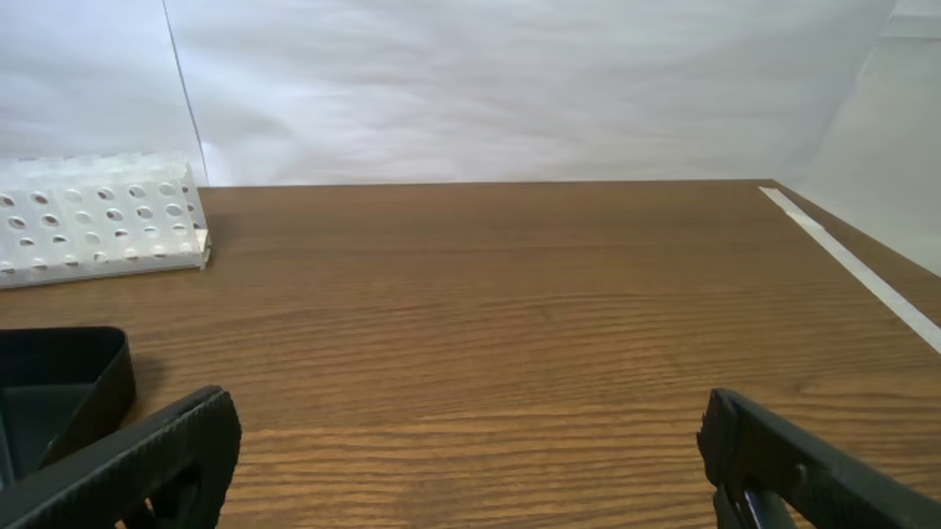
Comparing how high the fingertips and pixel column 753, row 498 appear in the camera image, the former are higher.
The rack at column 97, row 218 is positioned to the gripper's left.
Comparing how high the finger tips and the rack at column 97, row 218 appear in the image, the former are lower.
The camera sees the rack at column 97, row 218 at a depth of 39.3 cm.
